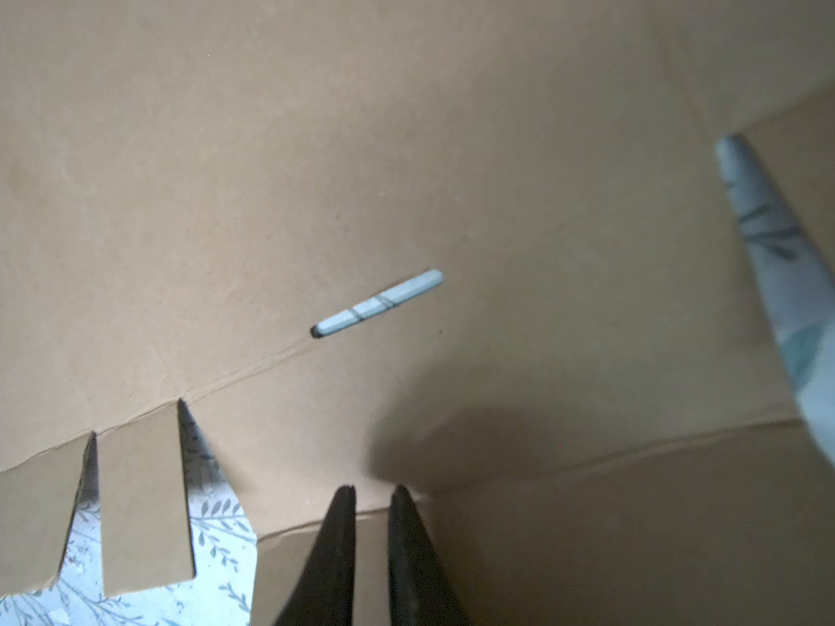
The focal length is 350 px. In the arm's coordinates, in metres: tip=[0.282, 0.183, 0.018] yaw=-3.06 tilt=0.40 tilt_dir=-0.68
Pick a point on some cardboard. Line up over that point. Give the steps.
Cardboard: pixel (141, 481)
Where the gripper would land: (386, 483)
Error right in the image ~ -0.085 m
Error up in the image ~ -0.011 m
Image right, in the arm's axes = (cos(yaw), sin(yaw)) = (cos(-3.06), sin(-3.06)) = (-0.997, -0.082)
Image up, in the arm's axes = (-sin(yaw), cos(yaw)) = (0.082, -0.997)
Move = error right * image right + error up * image up = -0.085 * (-0.997, -0.082) + (-0.011) * (0.082, -0.997) = (0.084, 0.018) m
New position = tip + move = (0.282, 0.183) + (0.084, 0.018) = (0.366, 0.201) m
Distance to move = sqrt(0.084**2 + 0.018**2) = 0.086 m
Lined up before the move (within 0.02 m)? 0.086 >= 0.02, so no
